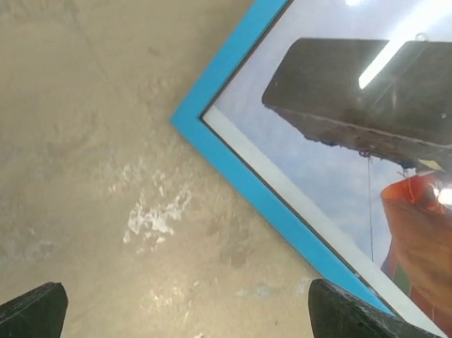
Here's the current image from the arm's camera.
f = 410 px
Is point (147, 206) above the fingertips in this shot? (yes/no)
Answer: yes
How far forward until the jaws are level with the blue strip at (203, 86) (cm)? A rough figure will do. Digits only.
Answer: 27
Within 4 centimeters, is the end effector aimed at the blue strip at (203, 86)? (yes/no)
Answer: no
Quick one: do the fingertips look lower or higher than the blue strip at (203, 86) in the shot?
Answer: lower
